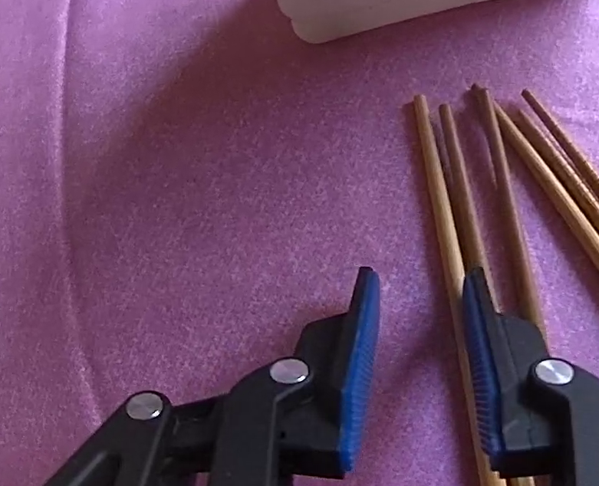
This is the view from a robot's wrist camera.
When you look at this photo, can you tell me which of the two, point [96, 263] or point [386, 408], is positioned farther away from the camera that took it?
point [96, 263]
Point [569, 41] — depth, in m?
0.140
Need depth of the purple flowered tablecloth at [156, 164] from the camera. Answer in m.
0.159
Give the 3D distance separating the purple flowered tablecloth at [156, 164] and point [462, 31]. Answer in m.
0.119
Please verify whether the lens is less than 0.2m from point [77, 181].
yes
